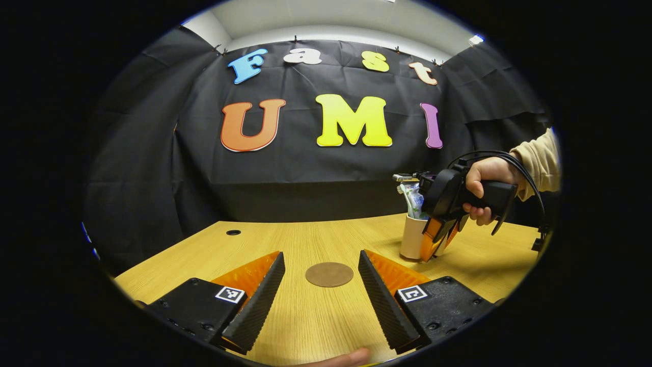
Tell me how far into the scene pixel [226, 279] sits, measured from the camera.
A: 4.2 cm B: 2.1 cm C: 8.3 cm D: 16.2 cm
=> C: 8.3 cm
Give me the range from the camera to the round brown coaster located at [329, 274].
A: 128.0 cm B: 27.0 cm C: 58.8 cm D: 12.4 cm
=> B: 27.0 cm
Between the cup located at [410, 237] and pixel [317, 169], which is at greater depth?
A: pixel [317, 169] B: the cup located at [410, 237]
=> A: pixel [317, 169]
Depth difference? pixel [356, 111] vs. pixel [222, 231].
A: 17.9 cm B: 11.4 cm C: 4.7 cm D: 7.3 cm
=> A: 17.9 cm
Find the distance between the round brown coaster located at [329, 274] and pixel [356, 111].
A: 70.9 cm B: 17.1 cm C: 27.4 cm D: 44.1 cm
=> A: 70.9 cm
Roughly how far is pixel [226, 279] from the cup located at [410, 237] in the actual scene?
A: 6.8 cm B: 11.4 cm C: 32.1 cm D: 19.1 cm
=> C: 32.1 cm
What is the distance between the camera and pixel [332, 142]?
A: 261.8 cm B: 65.4 cm C: 523.5 cm D: 130.9 cm
=> B: 65.4 cm
